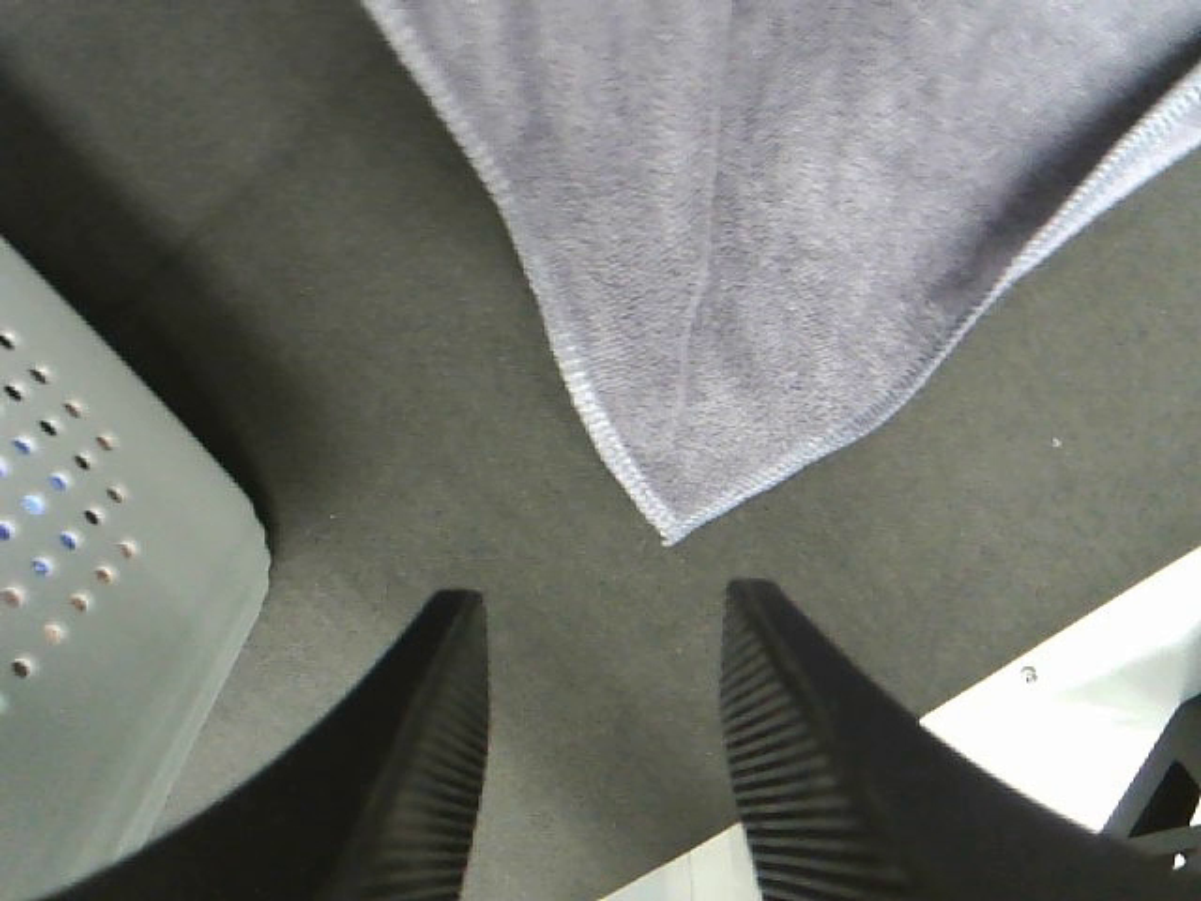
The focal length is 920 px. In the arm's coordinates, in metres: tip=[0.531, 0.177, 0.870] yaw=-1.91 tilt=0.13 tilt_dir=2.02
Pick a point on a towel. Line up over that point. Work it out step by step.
Towel: at (751, 246)
Going straight down, the gripper lands at: (636, 306)
Gap right in the picture ≈ 0.028 m
Gap up in the picture ≈ 0.016 m
Picture right, in the arm's axes = (cos(yaw), sin(yaw)) = (cos(-1.91), sin(-1.91)) = (-0.333, -0.943)
Picture up, in the arm's axes = (-sin(yaw), cos(yaw)) = (0.943, -0.333)
Move = gap right * picture right + gap up * picture up = 0.028 * (-0.333, -0.943) + 0.016 * (0.943, -0.333) = (0.006, -0.032) m
New position = tip + move = (0.531, 0.177) + (0.006, -0.032) = (0.537, 0.145) m
Length of the move = sqrt(0.006^2 + (-0.032)^2) = 0.033 m
Lined up before moving (within 0.02 m)? 0.033 >= 0.02, so no
